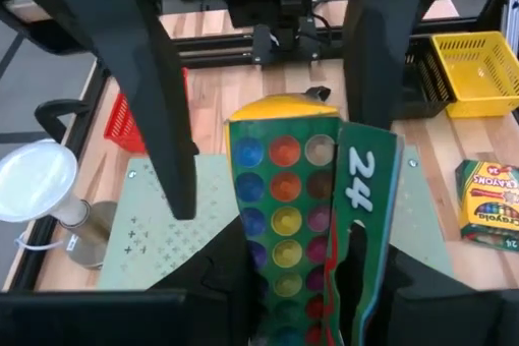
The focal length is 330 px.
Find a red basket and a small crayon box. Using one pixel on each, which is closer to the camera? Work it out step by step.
Red basket: pixel (121, 131), depth ≈ 54.4 cm
Small crayon box: pixel (495, 212), depth ≈ 41.7 cm
Depths: 41.7 < 54.4
Closer: small crayon box
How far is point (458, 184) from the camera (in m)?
0.464
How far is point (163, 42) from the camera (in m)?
0.109
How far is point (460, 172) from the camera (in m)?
0.462
